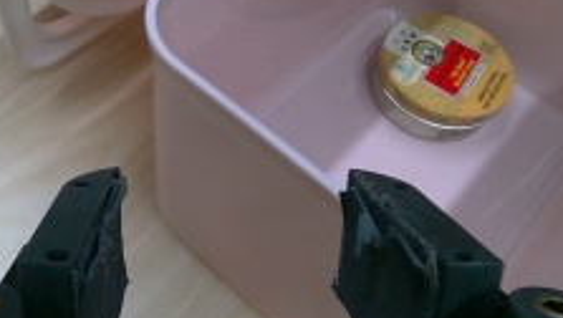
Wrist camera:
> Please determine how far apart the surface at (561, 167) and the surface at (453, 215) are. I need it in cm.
7.3
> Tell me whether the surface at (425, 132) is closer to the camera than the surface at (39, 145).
No
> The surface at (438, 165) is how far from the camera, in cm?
30.6
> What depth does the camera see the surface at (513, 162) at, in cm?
31.6
